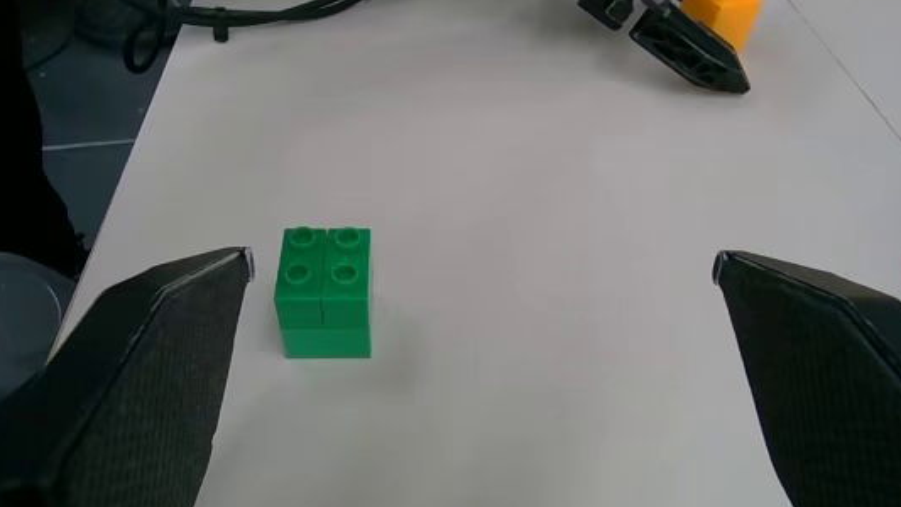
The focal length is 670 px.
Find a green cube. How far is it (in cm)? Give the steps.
Position in the image: (327, 294)
Opposite edges: (322, 228), (322, 357)
Size in the image = 357 - 228 = 129 px
Actual size: about 4.5 cm
Distance = focal length * actual size / size in the image = 670 * 4.5 / 129 = 23.4 cm
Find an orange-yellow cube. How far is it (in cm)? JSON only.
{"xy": [720, 0], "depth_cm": 35.7}
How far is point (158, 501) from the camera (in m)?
0.069
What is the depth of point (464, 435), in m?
0.222
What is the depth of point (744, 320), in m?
0.093
